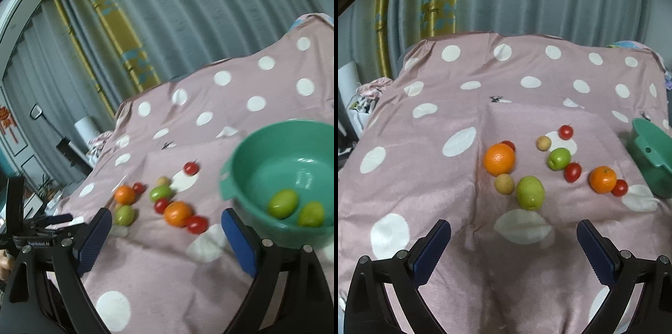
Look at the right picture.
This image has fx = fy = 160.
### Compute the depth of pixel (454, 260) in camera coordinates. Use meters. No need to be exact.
Maybe 0.13 meters.

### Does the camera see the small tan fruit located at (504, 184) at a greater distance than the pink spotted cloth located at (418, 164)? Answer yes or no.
no

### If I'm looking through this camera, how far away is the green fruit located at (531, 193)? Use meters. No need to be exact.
Its depth is about 0.18 meters.

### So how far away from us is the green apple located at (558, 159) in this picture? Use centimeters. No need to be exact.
Roughly 23 centimeters.

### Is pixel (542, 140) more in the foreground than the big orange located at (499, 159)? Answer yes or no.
no

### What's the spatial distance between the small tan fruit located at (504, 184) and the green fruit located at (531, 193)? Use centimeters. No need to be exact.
Somewhere around 4 centimeters.

